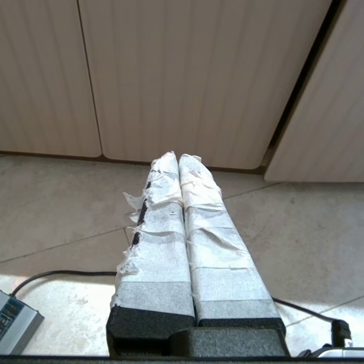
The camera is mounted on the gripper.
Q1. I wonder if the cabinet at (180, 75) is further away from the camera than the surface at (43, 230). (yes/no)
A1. No.

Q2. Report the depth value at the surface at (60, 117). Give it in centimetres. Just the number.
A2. 78.8

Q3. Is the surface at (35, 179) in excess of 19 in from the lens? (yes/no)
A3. Yes.

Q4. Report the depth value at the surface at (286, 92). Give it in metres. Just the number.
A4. 0.717

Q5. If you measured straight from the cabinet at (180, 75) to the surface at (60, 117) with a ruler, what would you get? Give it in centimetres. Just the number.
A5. 31.6

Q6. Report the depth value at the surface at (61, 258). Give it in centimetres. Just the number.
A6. 76.8

